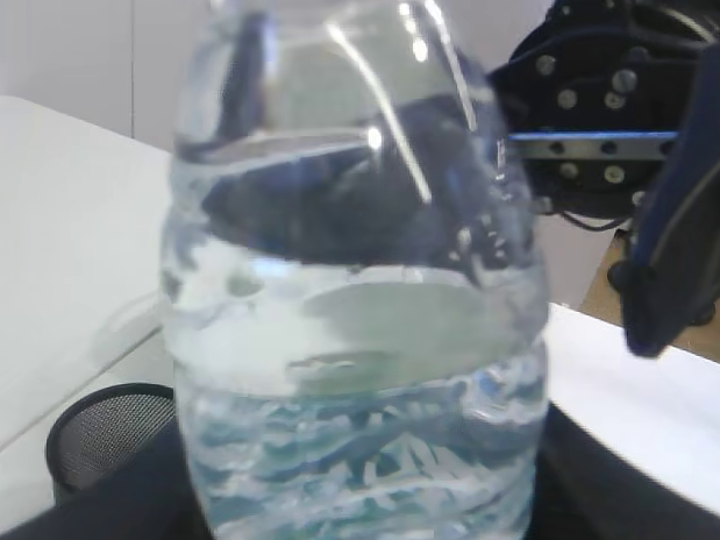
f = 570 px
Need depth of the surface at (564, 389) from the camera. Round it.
Approximately 24 in.
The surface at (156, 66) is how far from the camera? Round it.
Approximately 52 in.
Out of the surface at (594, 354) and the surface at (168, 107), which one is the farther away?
The surface at (168, 107).
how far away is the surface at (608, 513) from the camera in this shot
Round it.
Approximately 3 in.
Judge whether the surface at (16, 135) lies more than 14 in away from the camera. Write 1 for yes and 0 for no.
1
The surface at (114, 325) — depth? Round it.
Approximately 23 in.
